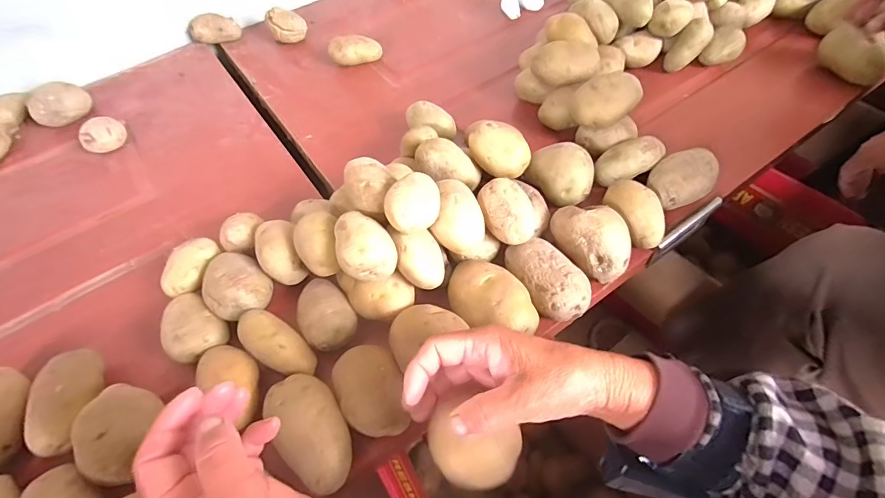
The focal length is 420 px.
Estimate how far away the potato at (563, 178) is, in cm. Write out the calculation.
Opposite edges: (524, 174), (594, 174)
Real span ≈ 7.8 cm
Apparent span = 594 - 524 = 70 px
Depth = focal length × real span / apparent span = 420 × 7.8 / 70 = 46.8 cm
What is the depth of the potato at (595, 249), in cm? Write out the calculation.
Opposite edges: (554, 239), (631, 239)
Real span ≈ 7.6 cm
Apparent span = 631 - 554 = 77 px
Depth = focal length × real span / apparent span = 420 × 7.6 / 77 = 41.5 cm
